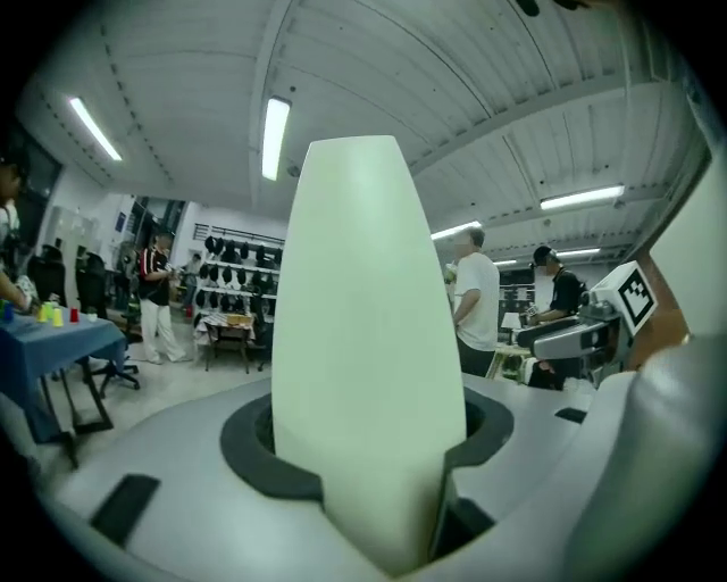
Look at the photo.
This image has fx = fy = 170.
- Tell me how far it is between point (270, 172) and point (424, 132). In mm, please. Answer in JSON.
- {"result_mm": 1848}
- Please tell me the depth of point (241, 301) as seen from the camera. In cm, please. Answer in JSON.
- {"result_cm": 232.9}
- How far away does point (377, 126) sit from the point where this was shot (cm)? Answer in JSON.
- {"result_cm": 143.7}
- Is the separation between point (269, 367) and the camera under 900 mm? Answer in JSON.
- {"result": false}
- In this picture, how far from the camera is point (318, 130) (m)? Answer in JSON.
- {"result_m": 1.498}
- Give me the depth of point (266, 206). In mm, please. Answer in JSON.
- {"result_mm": 3127}
